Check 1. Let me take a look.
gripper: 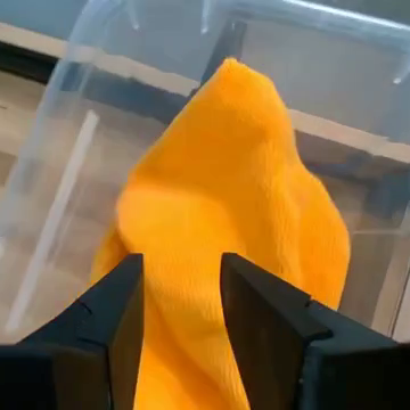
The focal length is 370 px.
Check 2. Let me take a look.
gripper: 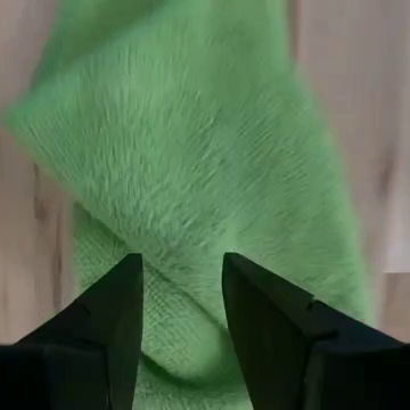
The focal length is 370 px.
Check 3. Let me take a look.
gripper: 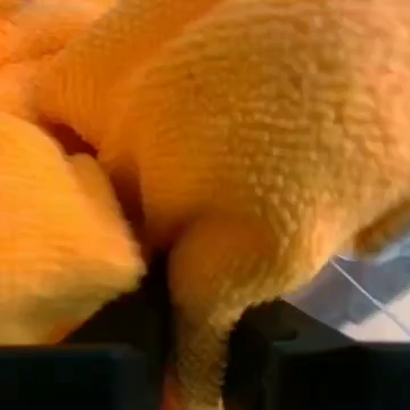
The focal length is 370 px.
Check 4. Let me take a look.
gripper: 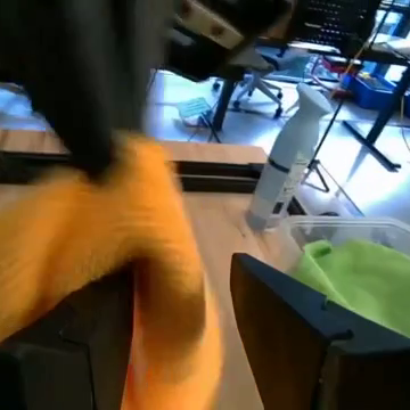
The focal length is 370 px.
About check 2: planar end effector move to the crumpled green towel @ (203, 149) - right: 0.7 cm, up: 2.9 cm
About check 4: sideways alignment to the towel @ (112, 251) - left: 2.0 cm
